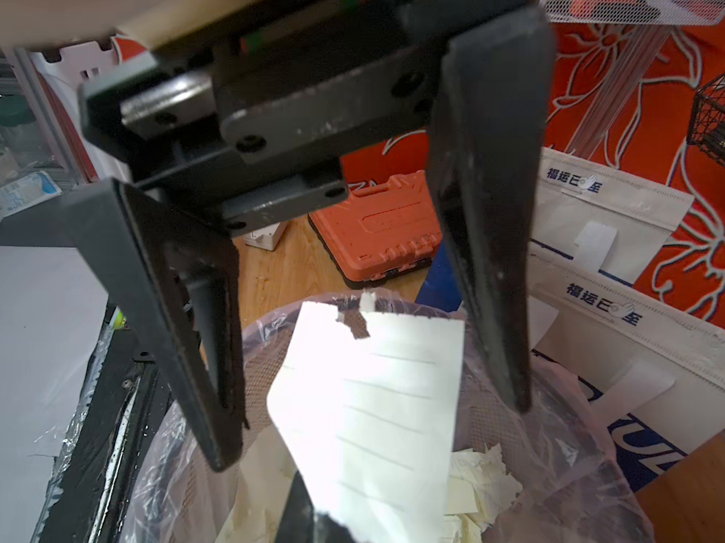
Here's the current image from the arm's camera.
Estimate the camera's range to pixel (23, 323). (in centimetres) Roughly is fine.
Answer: 46
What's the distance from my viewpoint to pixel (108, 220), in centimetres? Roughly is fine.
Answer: 8
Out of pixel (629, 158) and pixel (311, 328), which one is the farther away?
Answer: pixel (629, 158)
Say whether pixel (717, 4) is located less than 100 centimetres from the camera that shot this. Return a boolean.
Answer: True
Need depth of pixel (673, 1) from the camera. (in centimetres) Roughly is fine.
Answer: 54
